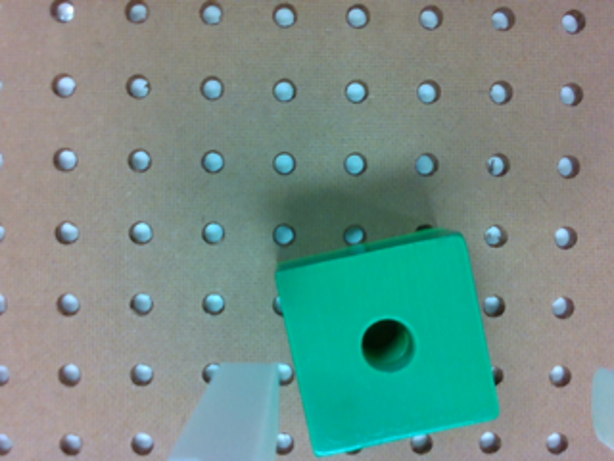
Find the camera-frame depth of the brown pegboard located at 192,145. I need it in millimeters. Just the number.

207

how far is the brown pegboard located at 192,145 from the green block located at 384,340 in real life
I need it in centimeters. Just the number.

9.6

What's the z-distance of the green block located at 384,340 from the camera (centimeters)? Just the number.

20.4

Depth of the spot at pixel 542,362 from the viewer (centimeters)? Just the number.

21.7

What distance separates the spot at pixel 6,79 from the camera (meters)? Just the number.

0.203

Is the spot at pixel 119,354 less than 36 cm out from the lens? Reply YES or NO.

YES

